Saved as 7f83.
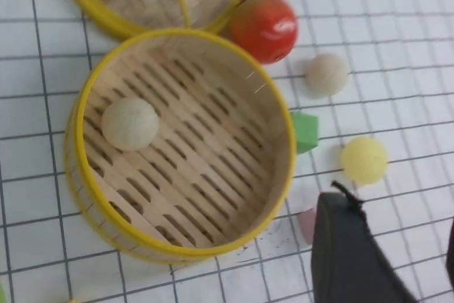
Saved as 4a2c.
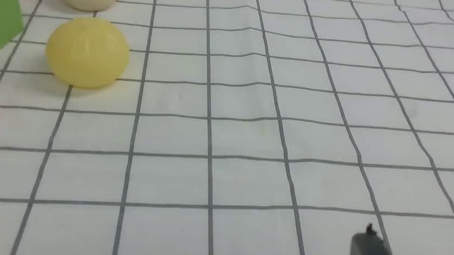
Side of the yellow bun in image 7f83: right.
